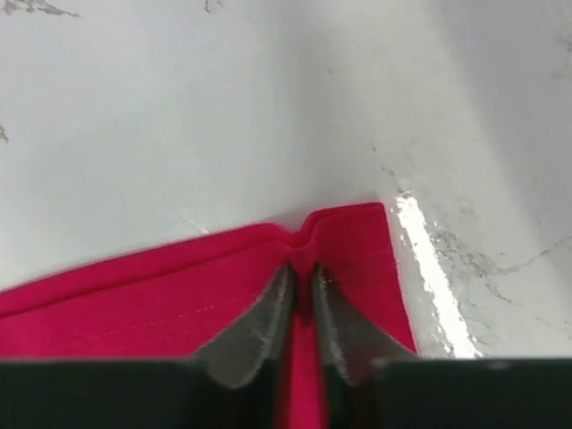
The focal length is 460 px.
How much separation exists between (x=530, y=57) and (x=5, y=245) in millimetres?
183

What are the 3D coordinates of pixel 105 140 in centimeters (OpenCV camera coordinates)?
(-5.9, -2.4, 15.2)

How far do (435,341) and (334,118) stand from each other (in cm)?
8.3

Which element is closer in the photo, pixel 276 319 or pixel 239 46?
pixel 276 319

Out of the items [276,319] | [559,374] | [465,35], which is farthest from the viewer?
[465,35]

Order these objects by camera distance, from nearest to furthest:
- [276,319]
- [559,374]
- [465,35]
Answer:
[559,374]
[276,319]
[465,35]

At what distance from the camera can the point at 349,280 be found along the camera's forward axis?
0.489 ft

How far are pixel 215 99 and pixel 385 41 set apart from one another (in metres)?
0.055

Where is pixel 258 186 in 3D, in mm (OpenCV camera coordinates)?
(-9, -9, 150)

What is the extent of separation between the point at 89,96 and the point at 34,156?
28 mm

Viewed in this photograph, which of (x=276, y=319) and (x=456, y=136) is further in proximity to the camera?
(x=456, y=136)

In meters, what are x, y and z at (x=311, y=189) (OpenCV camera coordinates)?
(0.008, -0.008, 0.148)

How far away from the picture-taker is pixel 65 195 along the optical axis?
0.157 m

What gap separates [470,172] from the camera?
0.142 m

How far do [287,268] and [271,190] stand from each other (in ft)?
0.085

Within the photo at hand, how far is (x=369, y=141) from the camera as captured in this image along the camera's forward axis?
0.470 feet

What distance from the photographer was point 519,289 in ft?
0.486

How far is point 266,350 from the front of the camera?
8.3cm

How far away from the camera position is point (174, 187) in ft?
0.501

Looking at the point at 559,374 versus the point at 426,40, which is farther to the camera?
the point at 426,40

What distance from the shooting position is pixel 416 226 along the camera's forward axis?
147 mm

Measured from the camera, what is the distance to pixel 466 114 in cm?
13.8

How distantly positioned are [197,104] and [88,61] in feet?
0.121
